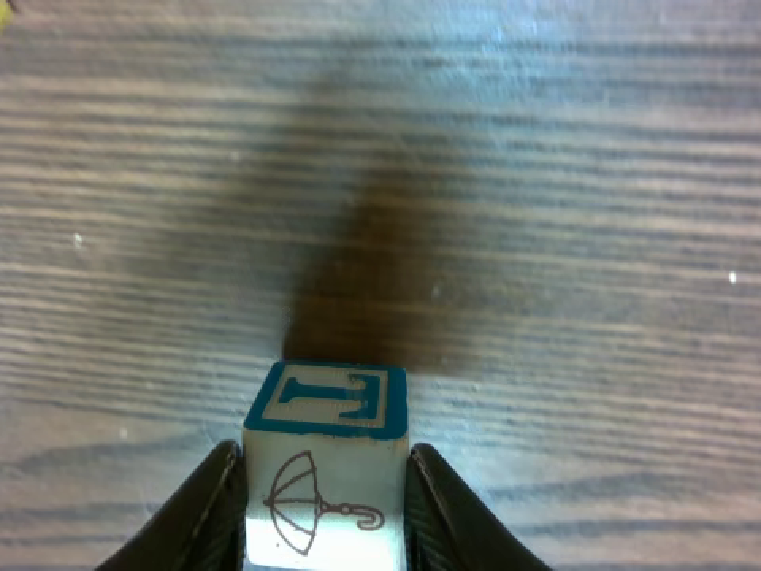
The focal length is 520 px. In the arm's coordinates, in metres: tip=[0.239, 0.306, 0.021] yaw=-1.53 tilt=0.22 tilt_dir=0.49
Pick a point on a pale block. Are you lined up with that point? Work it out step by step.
Pale block: at (324, 435)
Spot straight below the gripper: (324, 472)
Error right in the picture ≈ 0.000 m
Error up in the picture ≈ 0.012 m
Picture right, in the arm's axes = (cos(yaw), sin(yaw)) = (cos(-1.53), sin(-1.53)) = (0.041, -0.999)
Picture up, in the arm's axes = (-sin(yaw), cos(yaw)) = (0.999, 0.041)
Move = error right × picture right + error up × picture up = 0.000 × (0.041, -0.999) + 0.012 × (0.999, 0.041) = (0.012, 0.000) m
New position = tip + move = (0.239, 0.306) + (0.012, 0.000) = (0.251, 0.306) m
Length of the move = √(0.012² + 0.000²) = 0.012 m
Lined up (within 0.02 m)? 0.012 < 0.02, so yes
